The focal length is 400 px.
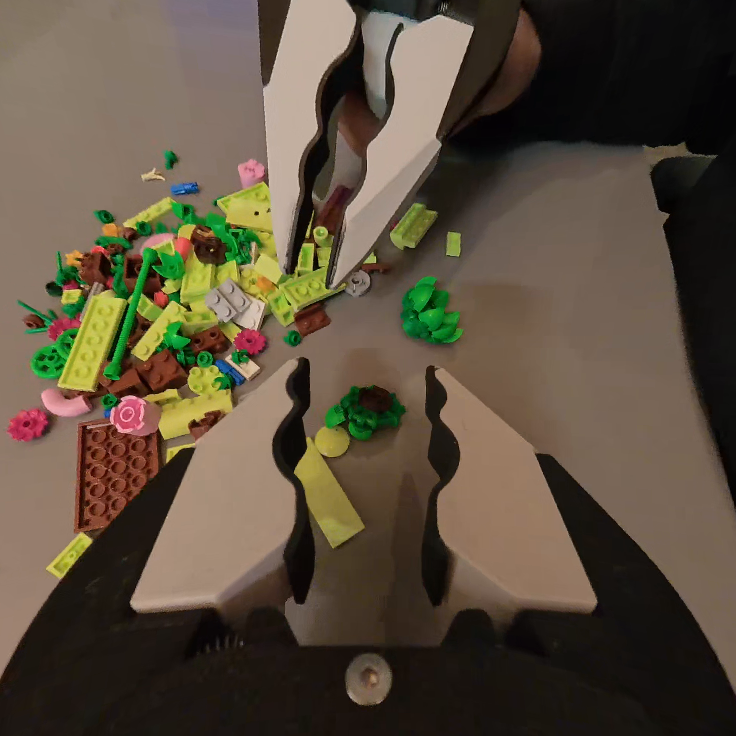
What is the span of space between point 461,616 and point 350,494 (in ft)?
0.391

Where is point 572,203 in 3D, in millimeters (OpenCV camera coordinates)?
(138, -108, 280)

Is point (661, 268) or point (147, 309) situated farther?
point (661, 268)

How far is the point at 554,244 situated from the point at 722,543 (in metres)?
0.185

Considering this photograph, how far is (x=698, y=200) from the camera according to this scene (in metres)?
0.258

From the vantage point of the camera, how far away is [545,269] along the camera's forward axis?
0.248 metres

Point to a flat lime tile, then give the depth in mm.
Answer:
(327, 492), 169 mm

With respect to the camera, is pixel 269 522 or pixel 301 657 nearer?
pixel 301 657

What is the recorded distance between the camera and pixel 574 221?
271mm

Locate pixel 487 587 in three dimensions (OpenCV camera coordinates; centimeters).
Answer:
(2.0, 3.7, 6.2)

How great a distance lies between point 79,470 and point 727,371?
30.6cm

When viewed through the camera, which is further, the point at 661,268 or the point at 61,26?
the point at 61,26

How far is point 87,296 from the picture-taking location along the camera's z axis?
0.213 m

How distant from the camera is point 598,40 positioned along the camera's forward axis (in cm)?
26.6

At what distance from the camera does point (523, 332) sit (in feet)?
0.731

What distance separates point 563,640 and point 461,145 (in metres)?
0.321

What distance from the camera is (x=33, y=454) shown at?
0.173 m

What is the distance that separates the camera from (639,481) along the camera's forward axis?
18.2 centimetres
